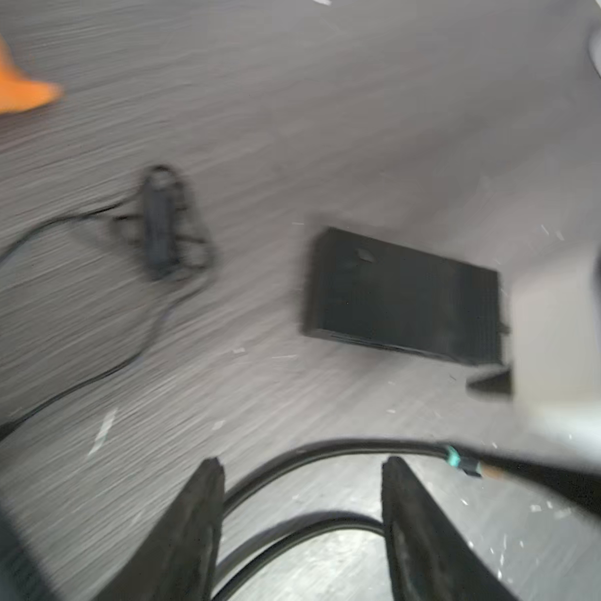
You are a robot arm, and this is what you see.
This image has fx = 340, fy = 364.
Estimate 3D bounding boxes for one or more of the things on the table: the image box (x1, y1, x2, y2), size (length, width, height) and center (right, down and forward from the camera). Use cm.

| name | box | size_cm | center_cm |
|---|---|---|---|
| black power adapter | [139, 170, 186, 280] | [7.3, 2.5, 1.5] | [-8.7, -4.8, 21.2] |

